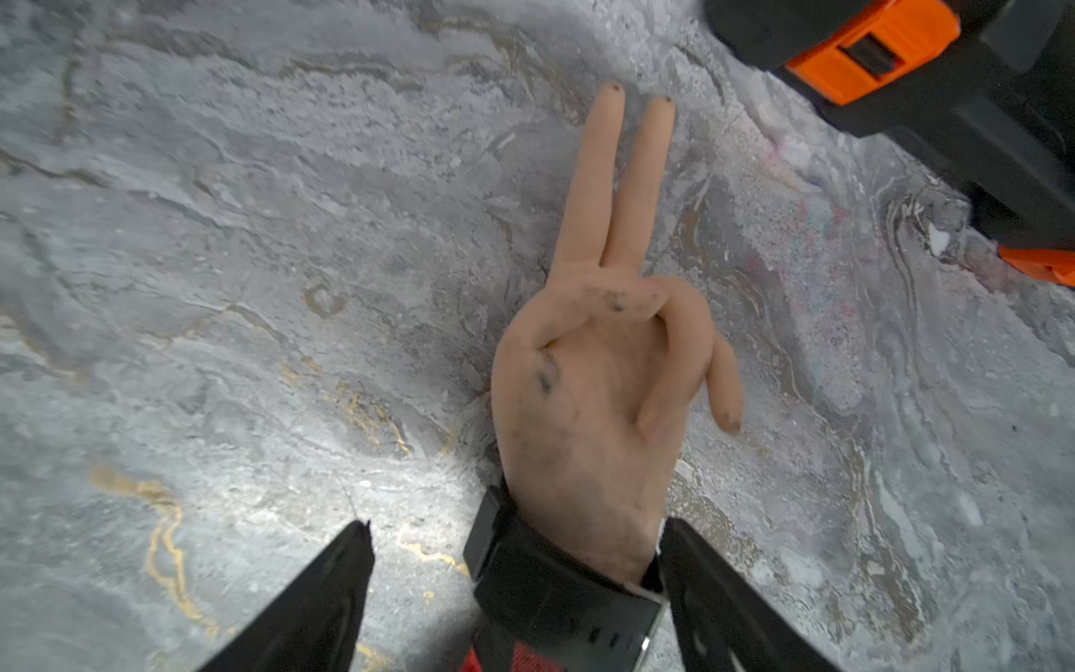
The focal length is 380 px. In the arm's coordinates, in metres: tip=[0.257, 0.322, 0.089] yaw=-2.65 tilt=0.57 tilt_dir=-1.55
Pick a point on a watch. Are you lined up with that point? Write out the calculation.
Watch: at (588, 619)
Where the gripper would land: (475, 454)
Gap right in the picture ~ 0.025 m
Gap up in the picture ~ -0.030 m
Picture right, in the arm's axes = (cos(yaw), sin(yaw)) = (cos(-2.65), sin(-2.65)) = (-0.882, -0.472)
Picture up, in the arm's axes = (-sin(yaw), cos(yaw)) = (0.472, -0.882)
Move = gap right * picture right + gap up * picture up = 0.025 * (-0.882, -0.472) + (-0.030) * (0.472, -0.882) = (-0.036, 0.015) m
Goal = tip + move = (0.257, 0.322) + (-0.036, 0.015) = (0.221, 0.337) m
Distance to move = sqrt((-0.036)**2 + 0.015**2) = 0.039 m
Lined up (within 0.02 m)? 0.039 >= 0.02, so no
